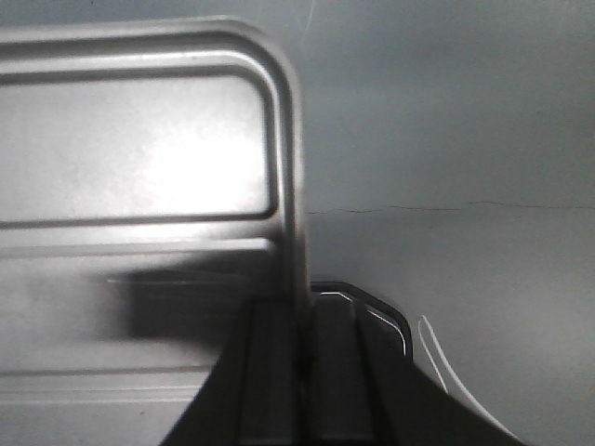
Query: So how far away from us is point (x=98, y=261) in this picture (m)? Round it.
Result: Roughly 0.13 m.
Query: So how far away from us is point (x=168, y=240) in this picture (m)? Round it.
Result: Roughly 0.13 m.
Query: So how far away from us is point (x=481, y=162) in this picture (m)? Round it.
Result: Roughly 0.98 m.
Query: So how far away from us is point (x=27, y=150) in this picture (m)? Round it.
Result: Roughly 0.12 m.
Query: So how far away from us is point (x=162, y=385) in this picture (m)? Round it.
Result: Roughly 0.14 m.
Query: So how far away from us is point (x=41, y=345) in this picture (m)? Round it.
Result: Roughly 0.14 m.
